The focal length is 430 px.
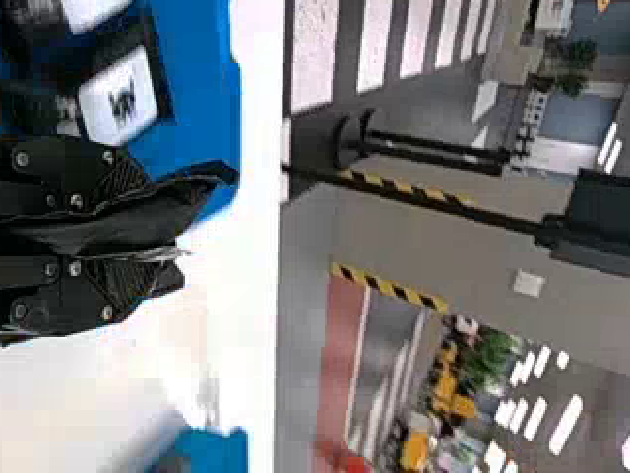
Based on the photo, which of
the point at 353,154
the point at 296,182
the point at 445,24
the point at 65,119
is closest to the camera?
the point at 65,119

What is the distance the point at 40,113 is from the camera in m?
0.246

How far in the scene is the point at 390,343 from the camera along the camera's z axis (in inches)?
213.15

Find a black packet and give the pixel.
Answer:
[176,200]

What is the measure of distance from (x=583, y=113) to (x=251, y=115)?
480.51 inches

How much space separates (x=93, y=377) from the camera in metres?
0.387

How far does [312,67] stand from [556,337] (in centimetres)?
190.9

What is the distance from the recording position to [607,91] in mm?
9915

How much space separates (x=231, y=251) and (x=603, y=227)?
1.352 metres

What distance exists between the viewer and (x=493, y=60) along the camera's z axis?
20.043ft

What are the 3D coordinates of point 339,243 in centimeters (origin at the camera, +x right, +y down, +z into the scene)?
(15.8, 4.5, 283.1)

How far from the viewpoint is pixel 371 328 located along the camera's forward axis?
4.378 m

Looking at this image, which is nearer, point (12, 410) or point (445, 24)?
point (12, 410)

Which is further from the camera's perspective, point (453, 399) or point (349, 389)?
point (453, 399)

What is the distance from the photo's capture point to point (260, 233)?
576mm

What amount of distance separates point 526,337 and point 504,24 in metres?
5.253

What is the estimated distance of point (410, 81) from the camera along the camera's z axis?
3345 mm

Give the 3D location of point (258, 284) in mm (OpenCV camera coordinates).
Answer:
(-81, 69, 606)
